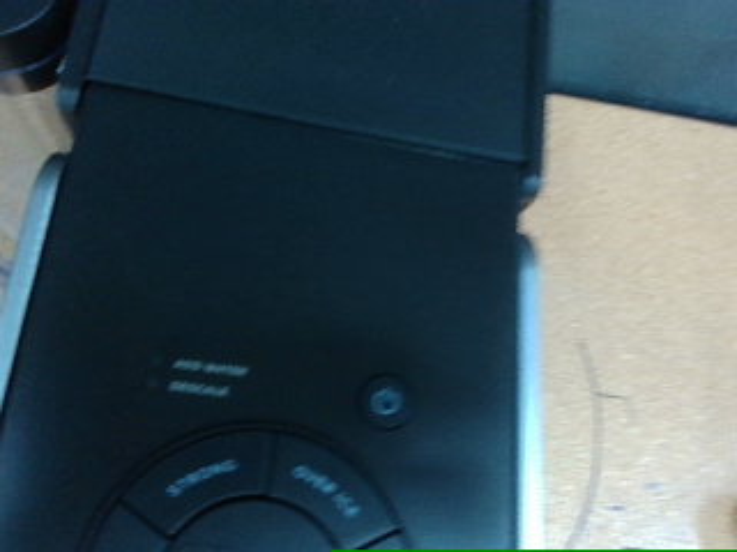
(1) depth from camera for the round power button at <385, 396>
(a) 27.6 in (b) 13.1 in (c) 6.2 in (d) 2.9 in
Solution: c
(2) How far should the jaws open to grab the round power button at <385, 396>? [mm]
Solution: 10 mm
